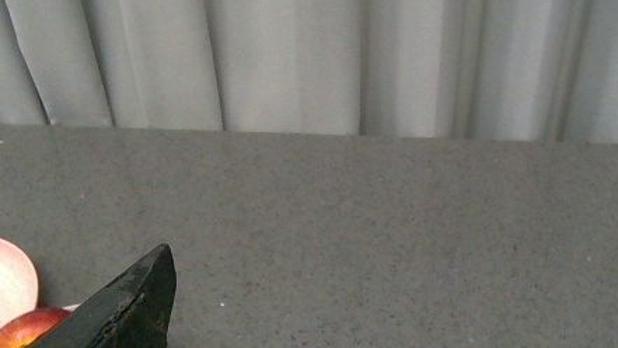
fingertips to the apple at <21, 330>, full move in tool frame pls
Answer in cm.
left: 20.0 centimetres; down: 19.3 centimetres; forward: 14.7 centimetres

